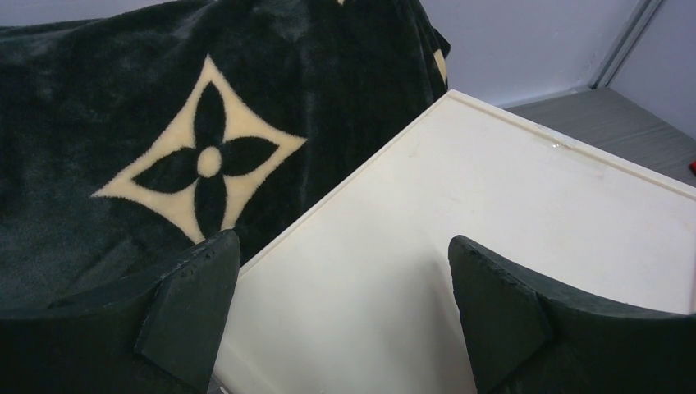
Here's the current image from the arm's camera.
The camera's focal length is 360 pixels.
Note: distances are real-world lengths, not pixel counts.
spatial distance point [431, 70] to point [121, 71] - 272 mm
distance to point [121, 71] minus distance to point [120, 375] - 194 mm
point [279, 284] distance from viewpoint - 146 mm
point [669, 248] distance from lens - 167 mm
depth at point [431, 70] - 355 mm
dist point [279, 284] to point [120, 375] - 77 mm
